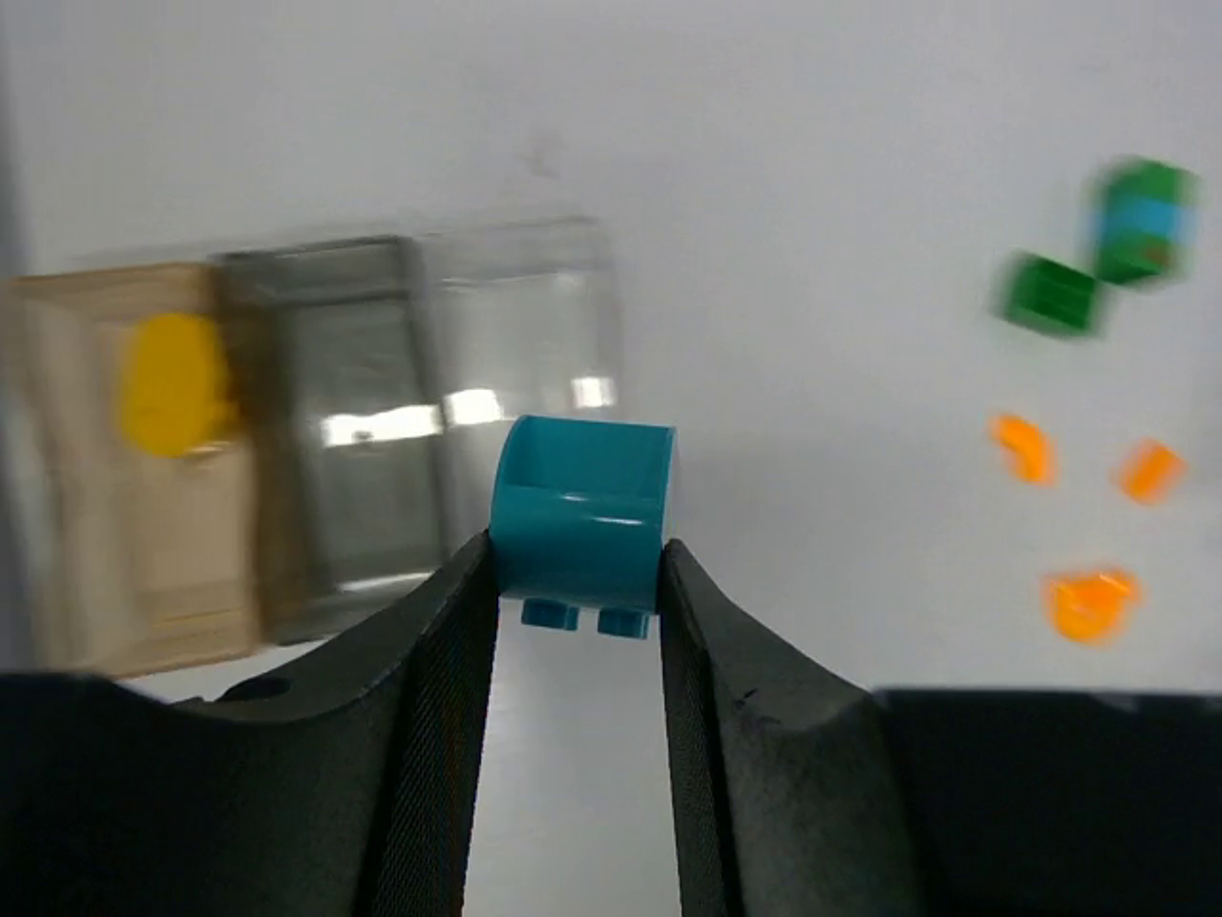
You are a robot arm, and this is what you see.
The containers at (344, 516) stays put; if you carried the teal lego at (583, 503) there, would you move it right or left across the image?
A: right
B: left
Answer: B
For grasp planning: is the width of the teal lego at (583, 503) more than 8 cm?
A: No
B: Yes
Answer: A
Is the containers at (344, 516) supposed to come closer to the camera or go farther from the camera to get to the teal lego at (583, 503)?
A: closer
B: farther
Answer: A
